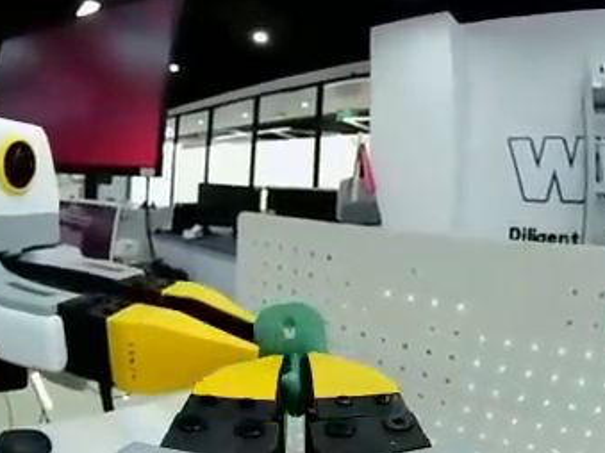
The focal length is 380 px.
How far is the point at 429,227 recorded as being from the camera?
8.348 feet

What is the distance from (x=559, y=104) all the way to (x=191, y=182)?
16.905ft

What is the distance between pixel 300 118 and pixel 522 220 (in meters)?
2.81

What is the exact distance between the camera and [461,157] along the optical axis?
99.04 inches

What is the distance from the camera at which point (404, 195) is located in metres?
2.67

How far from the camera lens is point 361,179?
109.54 inches

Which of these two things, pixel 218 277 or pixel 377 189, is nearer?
pixel 218 277

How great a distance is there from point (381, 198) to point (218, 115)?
3522mm

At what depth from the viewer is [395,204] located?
107.25 inches

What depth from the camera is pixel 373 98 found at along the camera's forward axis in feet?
9.22

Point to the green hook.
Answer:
[290, 336]

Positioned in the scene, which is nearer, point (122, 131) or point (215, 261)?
point (122, 131)

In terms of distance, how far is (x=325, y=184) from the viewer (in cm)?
404.6

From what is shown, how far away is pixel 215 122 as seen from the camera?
5.47m

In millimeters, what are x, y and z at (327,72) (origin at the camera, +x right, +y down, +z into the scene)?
(285, -1711, 3952)

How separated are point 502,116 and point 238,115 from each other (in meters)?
3.68

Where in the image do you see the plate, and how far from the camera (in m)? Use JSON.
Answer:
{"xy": [559, 393], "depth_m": 0.249}

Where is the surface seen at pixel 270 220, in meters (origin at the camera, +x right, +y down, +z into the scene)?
(-0.041, -0.008, 0.482)
